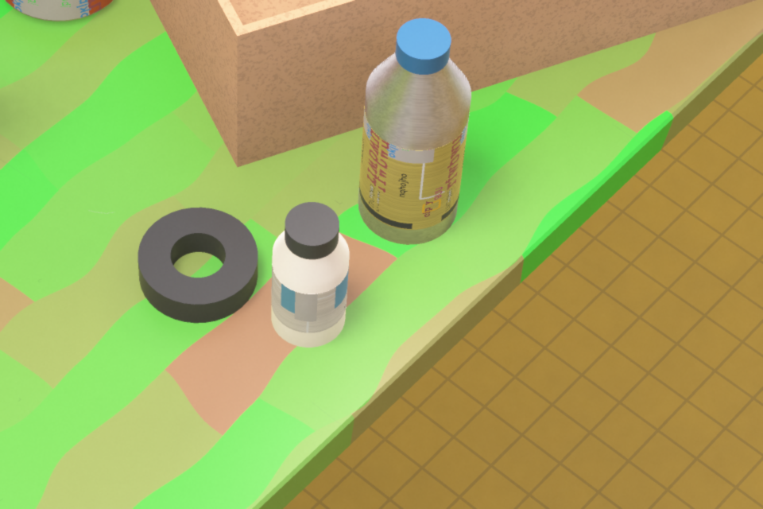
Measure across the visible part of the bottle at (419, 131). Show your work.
Actual size ≈ 5.8 cm
Edges: (363, 127), (465, 135)
Size in pixels = √((465 − 363)² + (135 − 127)²) = 102 px
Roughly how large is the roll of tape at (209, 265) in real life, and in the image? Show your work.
Actual size ≈ 6.9 cm
Edges: (138, 265), (257, 265)
Size in pixels = 257 − 138 = 119 px
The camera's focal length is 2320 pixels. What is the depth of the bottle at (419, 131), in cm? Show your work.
Distance = focal length × actual size ÷ size in pixels = 2320 × 5.8 ÷ 102 = 131.9 cm
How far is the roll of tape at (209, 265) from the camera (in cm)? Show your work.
Distance = focal length × actual size ÷ size in pixels = 2320 × 6.9 ÷ 119 = 134.5 cm
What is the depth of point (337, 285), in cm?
129.5
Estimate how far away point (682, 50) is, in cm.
148.2
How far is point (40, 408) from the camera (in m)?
1.301
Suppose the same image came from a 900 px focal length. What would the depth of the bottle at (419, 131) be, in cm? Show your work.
Distance = focal length × actual size ÷ size in pixels = 900 × 5.8 ÷ 102 = 51.2 cm
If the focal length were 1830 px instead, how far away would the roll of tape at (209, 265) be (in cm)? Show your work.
Distance = focal length × actual size ÷ size in pixels = 1830 × 6.9 ÷ 119 = 106.1 cm
